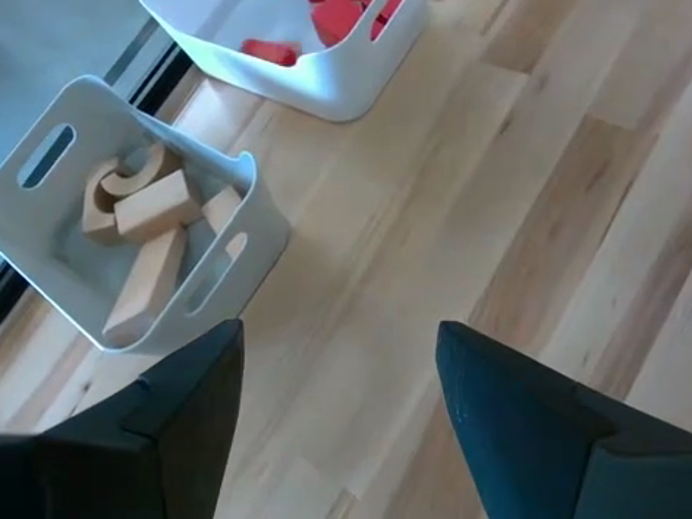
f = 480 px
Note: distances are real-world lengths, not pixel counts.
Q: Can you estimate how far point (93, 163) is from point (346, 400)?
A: 11.1 inches
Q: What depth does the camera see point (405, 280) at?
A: 12.2 inches
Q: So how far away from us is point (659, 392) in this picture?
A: 10.1 inches
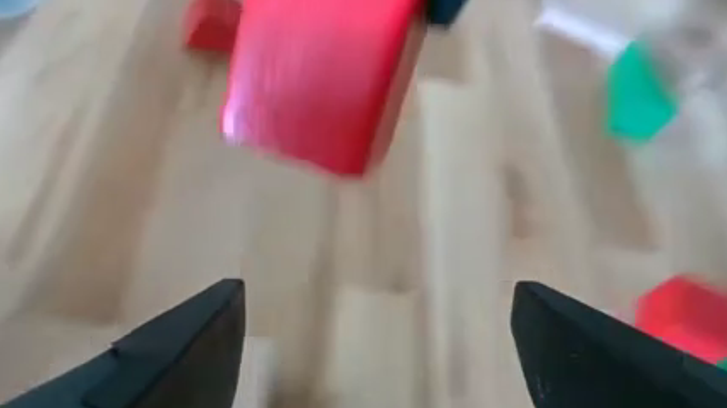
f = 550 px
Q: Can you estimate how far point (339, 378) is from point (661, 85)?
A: 10.5 inches
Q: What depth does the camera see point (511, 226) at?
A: 11.4 inches
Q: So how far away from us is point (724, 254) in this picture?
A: 12.4 inches
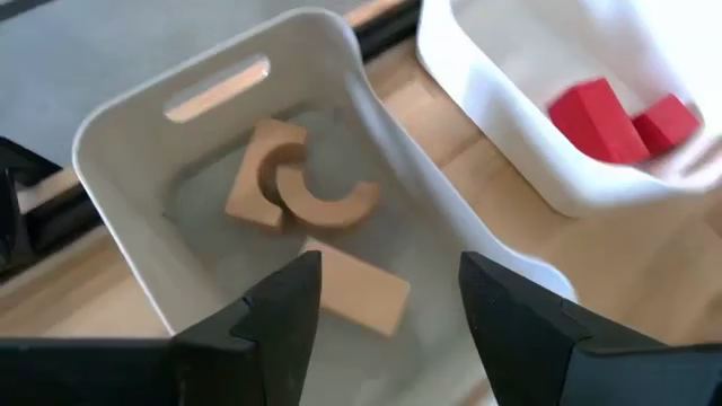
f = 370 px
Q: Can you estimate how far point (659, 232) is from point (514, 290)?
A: 9.7 inches
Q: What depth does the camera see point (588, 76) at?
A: 11.2 inches
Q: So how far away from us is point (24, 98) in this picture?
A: 38.2 inches
